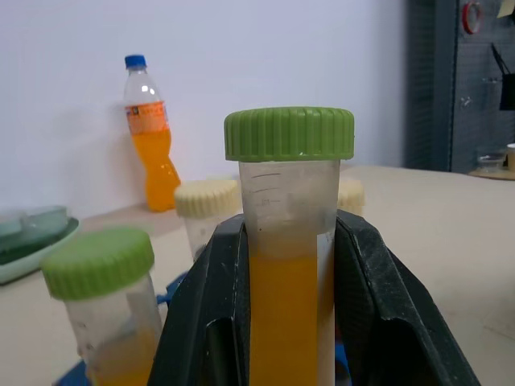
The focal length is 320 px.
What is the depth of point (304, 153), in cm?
7.2
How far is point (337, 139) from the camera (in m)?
0.074
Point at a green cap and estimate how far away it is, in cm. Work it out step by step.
Location: (99, 263)
Endpoints: (44, 276), (152, 249)
Apparent size = √((152 - 44)² + (276 - 249)²) = 111 px
Actual size ≈ 4.0 cm
Distance from the camera = focal length × actual size / apparent size = 320 × 4.0 / 111 = 11.5 cm
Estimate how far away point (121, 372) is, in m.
0.128
